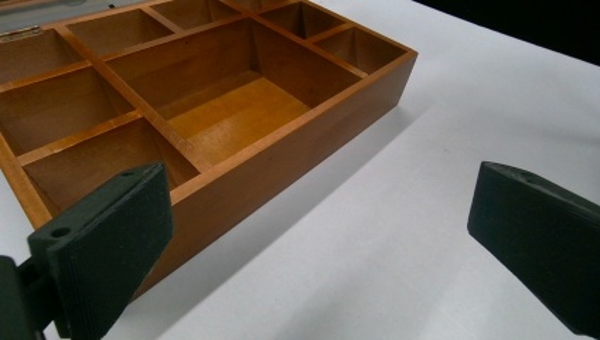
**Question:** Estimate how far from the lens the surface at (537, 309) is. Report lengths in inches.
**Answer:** approximately 6.5 inches

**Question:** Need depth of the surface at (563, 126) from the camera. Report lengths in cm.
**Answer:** approximately 28.2 centimetres

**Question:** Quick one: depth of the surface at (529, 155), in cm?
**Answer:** approximately 25.1 centimetres

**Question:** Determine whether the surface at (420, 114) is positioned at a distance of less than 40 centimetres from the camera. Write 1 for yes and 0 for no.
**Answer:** 1

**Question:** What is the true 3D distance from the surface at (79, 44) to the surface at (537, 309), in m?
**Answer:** approximately 0.320 metres

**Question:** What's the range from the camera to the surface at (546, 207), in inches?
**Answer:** approximately 2.7 inches

